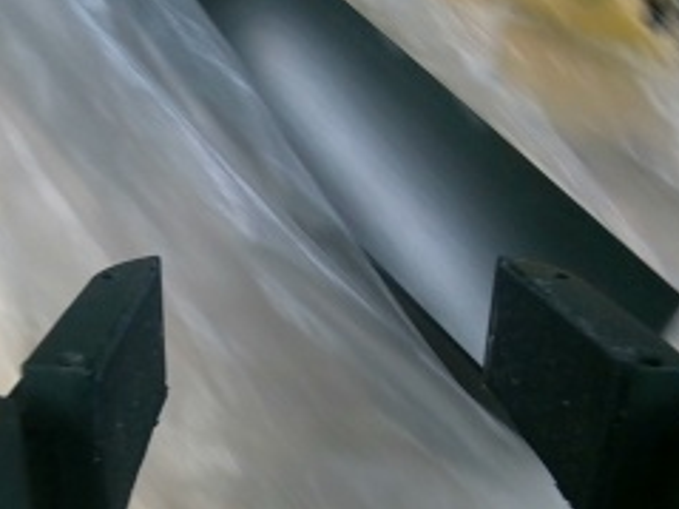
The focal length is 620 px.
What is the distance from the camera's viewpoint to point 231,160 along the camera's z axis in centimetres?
19.6

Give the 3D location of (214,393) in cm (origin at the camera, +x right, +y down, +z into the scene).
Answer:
(-3.6, 4.0, 17.5)

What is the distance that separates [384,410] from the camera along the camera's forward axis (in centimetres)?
18.0

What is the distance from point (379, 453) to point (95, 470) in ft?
0.392

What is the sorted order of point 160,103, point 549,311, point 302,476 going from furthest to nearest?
1. point 160,103
2. point 302,476
3. point 549,311

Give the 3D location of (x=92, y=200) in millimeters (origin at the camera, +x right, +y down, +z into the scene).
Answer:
(-79, -17, 190)

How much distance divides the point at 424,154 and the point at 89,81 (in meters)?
0.115

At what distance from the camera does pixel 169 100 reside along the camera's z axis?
0.662ft

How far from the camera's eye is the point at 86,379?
2.55 inches

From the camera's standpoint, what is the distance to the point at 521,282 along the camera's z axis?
94mm

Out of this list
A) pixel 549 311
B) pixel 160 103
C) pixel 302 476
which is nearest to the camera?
pixel 549 311

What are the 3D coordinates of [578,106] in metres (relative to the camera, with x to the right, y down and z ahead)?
(0.083, -0.052, 0.228)

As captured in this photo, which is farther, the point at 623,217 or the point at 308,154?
the point at 623,217

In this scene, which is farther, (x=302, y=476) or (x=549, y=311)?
(x=302, y=476)

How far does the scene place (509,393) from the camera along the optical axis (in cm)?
9.7

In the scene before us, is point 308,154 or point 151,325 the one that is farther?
point 308,154

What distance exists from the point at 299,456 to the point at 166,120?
4.51 inches

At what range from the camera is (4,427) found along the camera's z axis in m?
0.061

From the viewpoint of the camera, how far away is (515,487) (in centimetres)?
17.8

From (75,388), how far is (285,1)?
0.159 metres

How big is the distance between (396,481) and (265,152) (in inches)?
4.13

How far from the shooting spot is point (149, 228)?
0.189 metres
